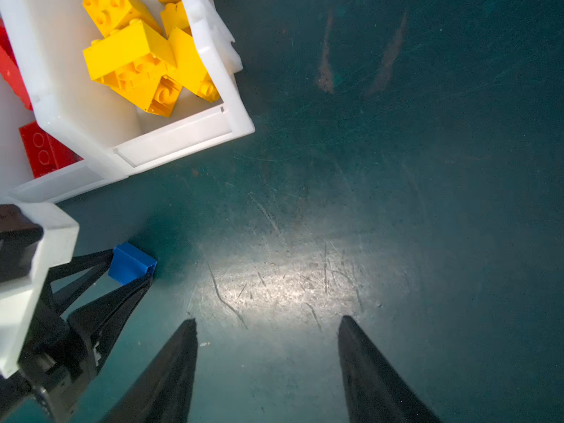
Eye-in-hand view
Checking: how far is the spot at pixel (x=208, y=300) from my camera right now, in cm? 24.1 centimeters.
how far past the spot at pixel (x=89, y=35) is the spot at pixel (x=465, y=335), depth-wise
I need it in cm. 4.2 centimeters.
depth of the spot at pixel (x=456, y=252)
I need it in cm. 20.5 centimeters.
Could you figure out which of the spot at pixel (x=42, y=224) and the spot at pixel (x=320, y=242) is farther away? The spot at pixel (x=320, y=242).
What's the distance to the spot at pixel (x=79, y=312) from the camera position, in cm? 16.7 centimeters.
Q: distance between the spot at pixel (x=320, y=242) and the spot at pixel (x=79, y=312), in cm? 19.1 centimeters.
